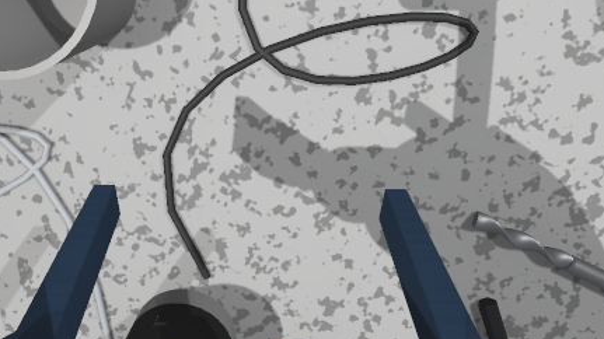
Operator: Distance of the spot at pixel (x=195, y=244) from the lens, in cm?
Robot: 26.0 centimeters.
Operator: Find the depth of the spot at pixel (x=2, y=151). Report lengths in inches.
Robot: Somewhere near 9.5 inches.
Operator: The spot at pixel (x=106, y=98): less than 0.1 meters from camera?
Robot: No
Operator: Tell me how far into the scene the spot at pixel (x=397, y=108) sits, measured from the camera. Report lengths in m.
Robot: Depth: 0.244 meters.
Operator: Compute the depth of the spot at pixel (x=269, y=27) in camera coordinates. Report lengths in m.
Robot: Roughly 0.230 meters from the viewpoint.
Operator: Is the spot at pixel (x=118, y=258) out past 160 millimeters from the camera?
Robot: Yes
